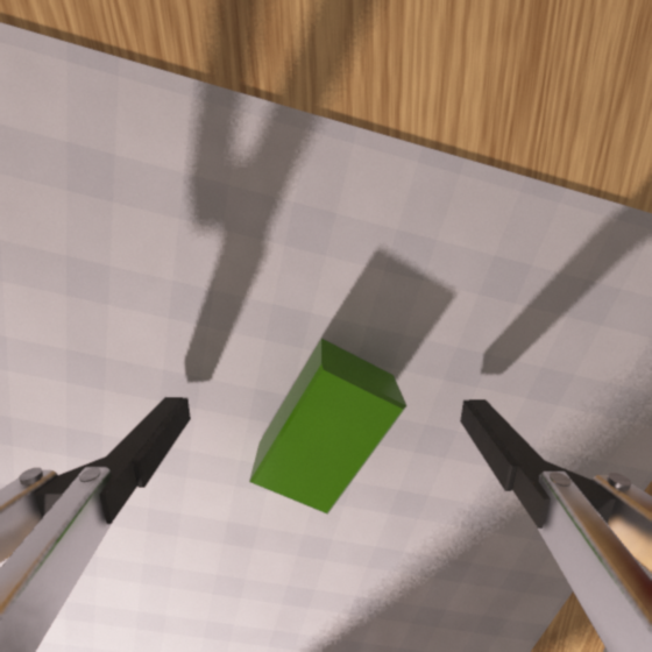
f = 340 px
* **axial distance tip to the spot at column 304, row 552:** 11 millimeters
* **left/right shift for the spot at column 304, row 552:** left 11 millimeters
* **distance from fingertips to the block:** 15 millimeters
